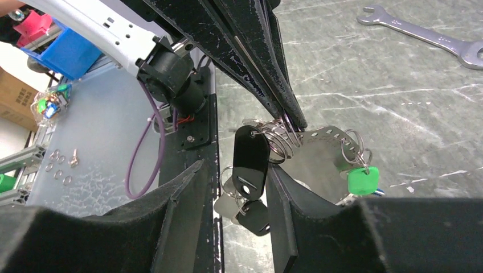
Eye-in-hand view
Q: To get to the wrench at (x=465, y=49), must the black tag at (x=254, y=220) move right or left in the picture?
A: Right.
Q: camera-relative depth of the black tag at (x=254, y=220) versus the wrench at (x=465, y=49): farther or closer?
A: Closer.
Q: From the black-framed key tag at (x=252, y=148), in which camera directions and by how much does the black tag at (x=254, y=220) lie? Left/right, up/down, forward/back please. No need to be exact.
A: Right by 0 inches; down by 2 inches; forward by 1 inch.
